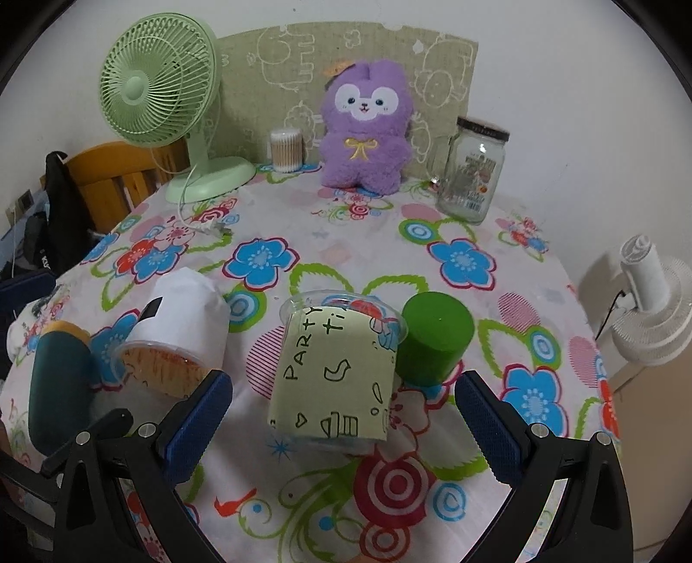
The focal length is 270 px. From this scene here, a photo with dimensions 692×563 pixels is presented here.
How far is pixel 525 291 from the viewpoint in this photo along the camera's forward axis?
0.25 meters

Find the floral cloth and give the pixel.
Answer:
[433,225]

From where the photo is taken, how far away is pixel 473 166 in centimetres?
28.2

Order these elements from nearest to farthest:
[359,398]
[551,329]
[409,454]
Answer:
[359,398]
[409,454]
[551,329]

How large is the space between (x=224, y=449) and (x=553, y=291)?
36.9cm

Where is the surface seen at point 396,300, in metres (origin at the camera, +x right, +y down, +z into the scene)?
(0.047, 0.004, 0.232)

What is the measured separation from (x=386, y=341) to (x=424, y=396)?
72 mm

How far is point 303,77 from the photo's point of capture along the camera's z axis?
1.117 ft

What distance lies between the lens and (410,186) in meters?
0.41

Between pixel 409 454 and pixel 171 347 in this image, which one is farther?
pixel 409 454

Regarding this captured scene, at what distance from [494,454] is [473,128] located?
0.33 metres

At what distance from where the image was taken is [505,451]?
0.207 ft

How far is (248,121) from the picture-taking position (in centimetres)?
41.2

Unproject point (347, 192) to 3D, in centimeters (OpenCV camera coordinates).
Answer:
(0.6, -15.3, 37.3)

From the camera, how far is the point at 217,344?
0.15 m

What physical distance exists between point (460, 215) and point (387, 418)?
30.6 cm

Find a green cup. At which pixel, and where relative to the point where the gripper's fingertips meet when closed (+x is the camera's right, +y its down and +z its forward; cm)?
(435, 336), offset (5.4, -1.3, 2.3)

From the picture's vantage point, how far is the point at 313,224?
31.1 cm

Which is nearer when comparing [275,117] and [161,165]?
[275,117]

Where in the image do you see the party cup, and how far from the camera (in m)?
(333, 377), 0.111 m
